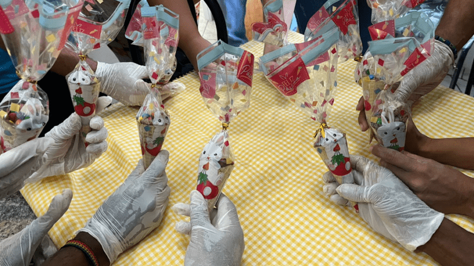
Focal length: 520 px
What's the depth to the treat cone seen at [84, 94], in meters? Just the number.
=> 0.907
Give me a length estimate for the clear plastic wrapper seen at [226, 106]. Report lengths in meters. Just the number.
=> 0.262
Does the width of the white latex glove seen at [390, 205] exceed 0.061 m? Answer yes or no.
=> yes
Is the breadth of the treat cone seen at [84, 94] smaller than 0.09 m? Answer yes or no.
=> yes
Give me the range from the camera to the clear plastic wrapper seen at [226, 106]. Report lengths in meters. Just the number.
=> 0.829
